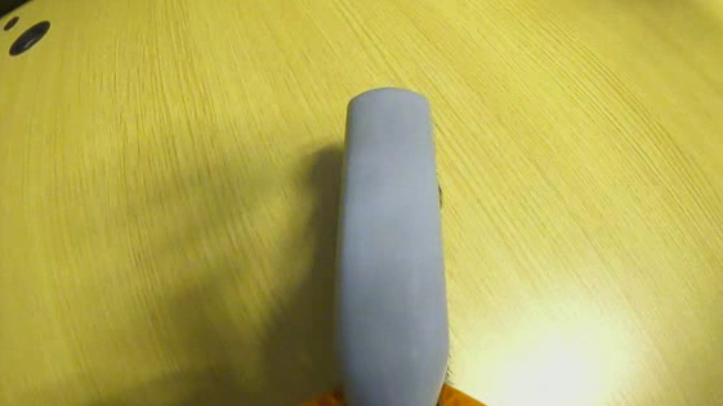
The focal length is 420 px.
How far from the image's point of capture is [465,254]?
19.5 centimetres

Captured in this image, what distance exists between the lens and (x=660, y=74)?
9.75 inches

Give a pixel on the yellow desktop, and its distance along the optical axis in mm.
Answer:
(188, 183), 215 mm

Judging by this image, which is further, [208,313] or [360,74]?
[360,74]

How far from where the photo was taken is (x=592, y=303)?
179mm

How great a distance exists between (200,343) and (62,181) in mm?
156

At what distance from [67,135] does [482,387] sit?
310 millimetres

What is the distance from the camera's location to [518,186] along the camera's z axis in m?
0.21

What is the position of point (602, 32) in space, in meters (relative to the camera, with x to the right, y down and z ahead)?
(0.193, -0.159, 0.268)

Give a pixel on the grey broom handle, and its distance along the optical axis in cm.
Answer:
(388, 246), 12.5 cm

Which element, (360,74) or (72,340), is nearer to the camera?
(72,340)

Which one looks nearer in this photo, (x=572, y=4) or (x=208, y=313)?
(x=208, y=313)

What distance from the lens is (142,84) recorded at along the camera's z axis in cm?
25.0

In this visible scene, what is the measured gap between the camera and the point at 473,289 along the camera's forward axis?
18.7cm

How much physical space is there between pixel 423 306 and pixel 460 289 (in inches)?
3.01

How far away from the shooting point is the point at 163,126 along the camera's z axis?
0.23m

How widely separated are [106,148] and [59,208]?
5.3 centimetres

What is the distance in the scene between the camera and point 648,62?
25.3cm

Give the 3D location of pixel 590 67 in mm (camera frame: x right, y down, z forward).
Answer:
(163, -112, 249)
